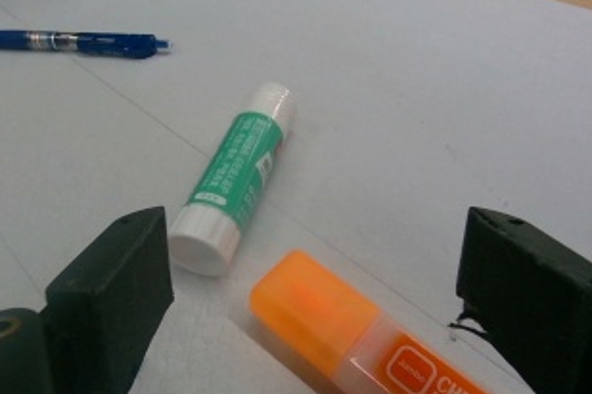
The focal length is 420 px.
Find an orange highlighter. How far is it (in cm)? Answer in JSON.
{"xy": [401, 381], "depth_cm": 11.7}
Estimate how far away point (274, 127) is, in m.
0.185
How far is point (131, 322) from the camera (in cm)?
7.4
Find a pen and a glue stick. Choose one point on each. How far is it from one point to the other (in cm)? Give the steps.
Pen: at (121, 44), depth ≈ 26.3 cm
Glue stick: at (213, 215), depth ≈ 14.9 cm
Offset across the image ≈ 13.1 cm
Depth offset = 26.3 - 14.9 = 11.4 cm
Straight-line distance = sqrt(offset across the image^2 + depth offset^2) = sqrt(13.1^2 + 11.4^2) = 17.4 cm
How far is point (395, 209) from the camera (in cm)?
18.2
